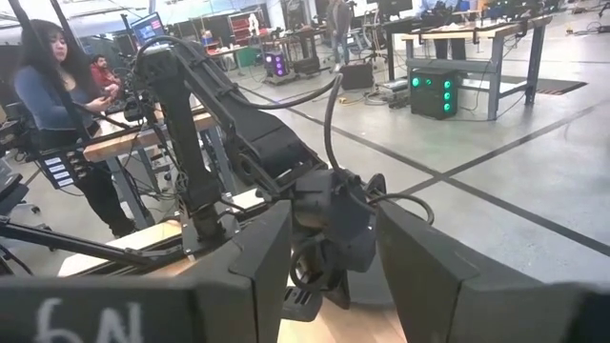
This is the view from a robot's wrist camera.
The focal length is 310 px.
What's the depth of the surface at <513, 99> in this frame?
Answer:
approx. 3.38 metres
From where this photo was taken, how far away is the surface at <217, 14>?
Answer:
approx. 5.02 metres
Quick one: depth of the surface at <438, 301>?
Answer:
approx. 0.07 metres
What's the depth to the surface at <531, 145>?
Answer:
approx. 2.52 metres
